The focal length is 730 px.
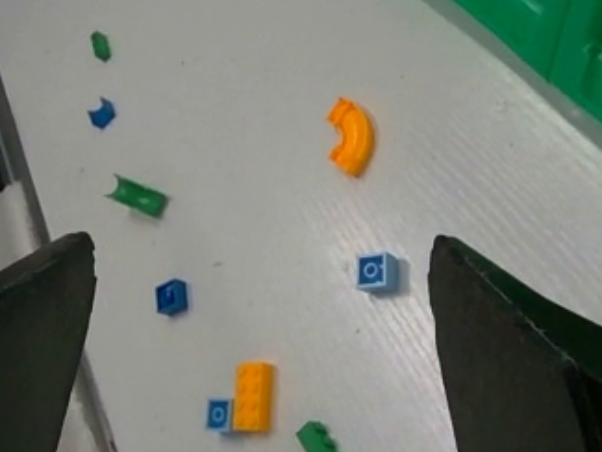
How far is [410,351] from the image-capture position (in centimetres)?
33.0

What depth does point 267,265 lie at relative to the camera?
1.284ft

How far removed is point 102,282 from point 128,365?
0.06m

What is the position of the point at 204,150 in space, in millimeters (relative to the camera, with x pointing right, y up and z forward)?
(-59, 47, 445)

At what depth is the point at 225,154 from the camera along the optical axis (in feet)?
1.43

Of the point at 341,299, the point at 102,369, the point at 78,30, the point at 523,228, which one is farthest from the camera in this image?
the point at 78,30

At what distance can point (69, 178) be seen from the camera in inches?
20.53

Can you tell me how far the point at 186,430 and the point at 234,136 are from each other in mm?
168

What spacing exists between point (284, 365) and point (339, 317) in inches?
1.50

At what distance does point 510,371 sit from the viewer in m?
0.10

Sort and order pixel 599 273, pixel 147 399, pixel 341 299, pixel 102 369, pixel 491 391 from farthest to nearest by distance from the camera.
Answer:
1. pixel 102 369
2. pixel 147 399
3. pixel 341 299
4. pixel 599 273
5. pixel 491 391

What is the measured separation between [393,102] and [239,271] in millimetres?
123

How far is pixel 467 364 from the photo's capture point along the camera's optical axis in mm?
119

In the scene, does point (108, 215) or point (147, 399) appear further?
point (108, 215)

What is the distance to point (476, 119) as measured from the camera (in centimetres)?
34.3

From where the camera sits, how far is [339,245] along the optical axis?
1.207ft

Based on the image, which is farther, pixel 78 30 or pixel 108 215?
pixel 78 30

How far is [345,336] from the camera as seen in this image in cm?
35.1

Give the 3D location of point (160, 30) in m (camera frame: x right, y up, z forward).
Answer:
(-0.101, 0.140, 0.511)

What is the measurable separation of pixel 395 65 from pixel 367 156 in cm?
5.2

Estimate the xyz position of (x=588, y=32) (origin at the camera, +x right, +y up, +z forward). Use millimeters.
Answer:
(105, 71, 262)

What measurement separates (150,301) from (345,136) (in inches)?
6.13

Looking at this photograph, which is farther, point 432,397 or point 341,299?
point 341,299
